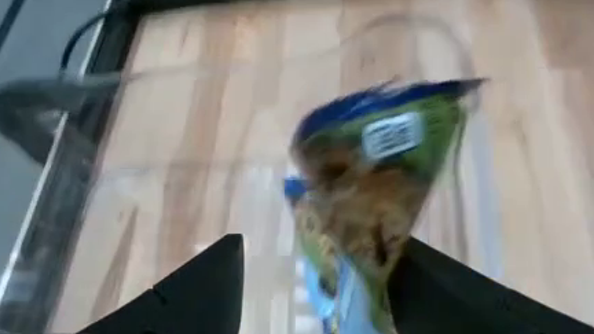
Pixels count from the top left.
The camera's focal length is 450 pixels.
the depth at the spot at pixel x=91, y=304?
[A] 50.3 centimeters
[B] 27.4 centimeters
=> B
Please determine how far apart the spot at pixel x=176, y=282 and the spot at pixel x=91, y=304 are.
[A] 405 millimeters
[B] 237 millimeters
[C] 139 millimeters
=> B
